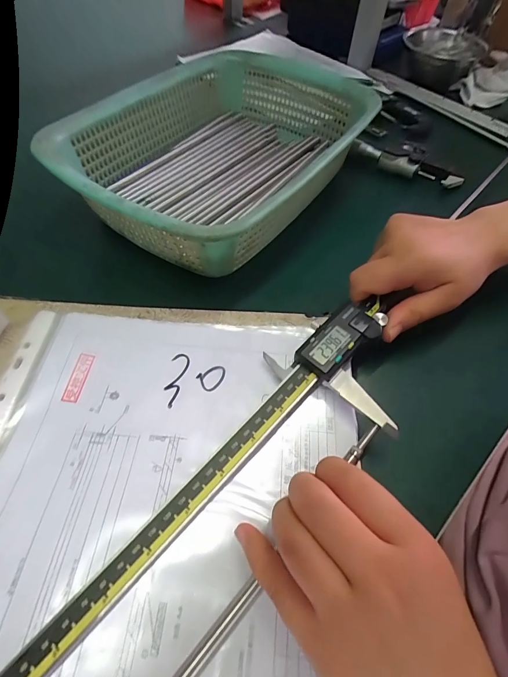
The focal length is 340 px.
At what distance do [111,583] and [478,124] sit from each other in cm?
62.9

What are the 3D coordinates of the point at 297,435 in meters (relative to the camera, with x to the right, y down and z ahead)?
(0.028, 0.062, 0.215)

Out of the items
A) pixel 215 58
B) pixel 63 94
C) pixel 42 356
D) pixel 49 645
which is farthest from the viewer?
pixel 63 94

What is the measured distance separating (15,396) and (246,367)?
0.150 meters

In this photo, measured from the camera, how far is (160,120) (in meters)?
0.362

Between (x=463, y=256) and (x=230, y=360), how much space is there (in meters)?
0.183

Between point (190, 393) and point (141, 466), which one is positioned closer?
point (141, 466)

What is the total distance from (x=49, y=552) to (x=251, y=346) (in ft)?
0.541

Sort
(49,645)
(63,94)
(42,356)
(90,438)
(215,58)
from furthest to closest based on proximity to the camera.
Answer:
(63,94) > (215,58) > (42,356) > (90,438) > (49,645)

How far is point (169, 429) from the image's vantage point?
212 millimetres

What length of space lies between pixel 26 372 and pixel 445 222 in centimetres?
32.1

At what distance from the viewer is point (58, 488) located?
0.193 metres

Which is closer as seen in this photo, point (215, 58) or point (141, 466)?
point (141, 466)

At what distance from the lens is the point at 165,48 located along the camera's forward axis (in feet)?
3.017

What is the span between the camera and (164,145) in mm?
383

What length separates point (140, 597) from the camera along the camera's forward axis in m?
0.166

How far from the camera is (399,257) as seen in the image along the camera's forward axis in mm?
236

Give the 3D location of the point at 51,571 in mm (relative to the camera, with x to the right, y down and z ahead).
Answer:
(-102, 118, 170)

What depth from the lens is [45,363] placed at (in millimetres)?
231

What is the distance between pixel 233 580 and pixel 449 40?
76.3 cm

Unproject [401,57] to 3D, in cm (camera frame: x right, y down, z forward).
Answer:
(22.6, -43.2, 51.8)

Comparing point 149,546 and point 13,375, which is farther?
point 13,375

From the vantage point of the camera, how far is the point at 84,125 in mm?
304
